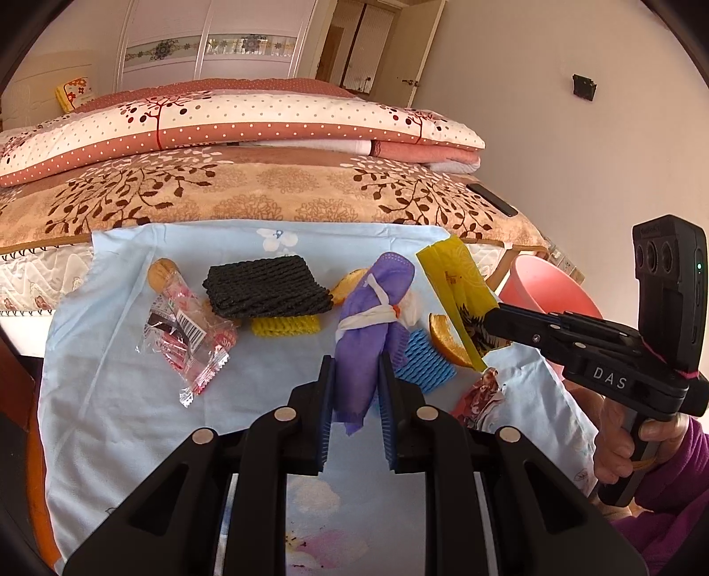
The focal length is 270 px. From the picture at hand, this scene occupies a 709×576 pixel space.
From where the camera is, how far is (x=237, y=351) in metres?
0.20

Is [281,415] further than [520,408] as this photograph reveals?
No

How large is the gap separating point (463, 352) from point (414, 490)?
135mm

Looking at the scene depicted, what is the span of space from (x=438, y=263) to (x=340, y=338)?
0.278 ft

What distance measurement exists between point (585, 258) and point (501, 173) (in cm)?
78.0

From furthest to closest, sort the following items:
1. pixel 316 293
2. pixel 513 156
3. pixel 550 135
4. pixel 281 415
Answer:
pixel 513 156 → pixel 550 135 → pixel 316 293 → pixel 281 415

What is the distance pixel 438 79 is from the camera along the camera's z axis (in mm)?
1787

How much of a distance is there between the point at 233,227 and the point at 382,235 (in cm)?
19.5

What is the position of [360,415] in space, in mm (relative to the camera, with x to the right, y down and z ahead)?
(2, 54, 111)

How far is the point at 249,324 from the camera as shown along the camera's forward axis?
0.22 m

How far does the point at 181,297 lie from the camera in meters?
0.16

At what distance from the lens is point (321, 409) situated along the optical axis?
0.09m

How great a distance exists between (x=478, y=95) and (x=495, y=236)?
1718mm

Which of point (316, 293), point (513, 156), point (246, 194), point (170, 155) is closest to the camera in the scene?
point (316, 293)

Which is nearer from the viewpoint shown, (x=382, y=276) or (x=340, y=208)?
(x=382, y=276)

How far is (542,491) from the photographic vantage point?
4.4 centimetres

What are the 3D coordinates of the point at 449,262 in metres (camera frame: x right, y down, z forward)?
(0.062, -0.019, 0.172)

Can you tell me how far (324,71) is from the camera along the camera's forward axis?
249.2cm

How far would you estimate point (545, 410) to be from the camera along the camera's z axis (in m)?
0.22

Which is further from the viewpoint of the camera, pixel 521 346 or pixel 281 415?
pixel 521 346

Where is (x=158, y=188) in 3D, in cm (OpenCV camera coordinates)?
(-31.4, -16.6, 32.8)

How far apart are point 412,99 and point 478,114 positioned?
87.7 centimetres

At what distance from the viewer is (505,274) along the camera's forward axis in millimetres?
676
